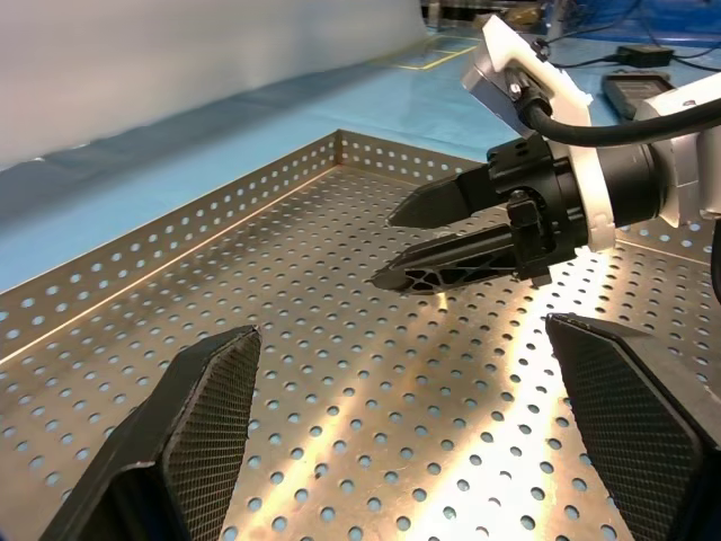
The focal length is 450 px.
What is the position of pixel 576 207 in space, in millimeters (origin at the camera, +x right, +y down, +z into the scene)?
(96, -29, 200)

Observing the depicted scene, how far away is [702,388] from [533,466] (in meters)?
0.16

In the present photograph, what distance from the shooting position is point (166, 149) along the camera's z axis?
1.704ft

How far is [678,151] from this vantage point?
0.18 meters

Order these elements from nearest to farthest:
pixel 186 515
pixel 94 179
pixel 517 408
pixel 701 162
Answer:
pixel 186 515, pixel 701 162, pixel 517 408, pixel 94 179

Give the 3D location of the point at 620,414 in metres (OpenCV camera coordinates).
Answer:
(0.044, 0.024, 0.076)

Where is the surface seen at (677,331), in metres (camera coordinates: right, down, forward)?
(0.193, 0.036, 0.271)

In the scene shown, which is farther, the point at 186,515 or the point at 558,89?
the point at 558,89

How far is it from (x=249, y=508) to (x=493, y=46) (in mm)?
217

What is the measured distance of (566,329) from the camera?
0.10 m

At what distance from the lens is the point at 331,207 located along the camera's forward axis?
0.40m

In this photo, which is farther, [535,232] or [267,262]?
[267,262]

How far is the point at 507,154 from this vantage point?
0.22 m

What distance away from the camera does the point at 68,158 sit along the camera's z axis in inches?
19.45

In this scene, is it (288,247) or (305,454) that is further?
(288,247)

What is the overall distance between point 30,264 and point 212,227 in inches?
5.58

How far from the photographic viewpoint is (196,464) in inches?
2.74

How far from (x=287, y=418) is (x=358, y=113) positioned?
50.7 cm

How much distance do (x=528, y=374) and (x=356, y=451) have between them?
0.347 feet

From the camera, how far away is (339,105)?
658 millimetres

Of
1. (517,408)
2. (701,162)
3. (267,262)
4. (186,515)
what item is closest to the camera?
(186,515)

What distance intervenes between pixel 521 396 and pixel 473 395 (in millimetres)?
25

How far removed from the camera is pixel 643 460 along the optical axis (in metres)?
0.07
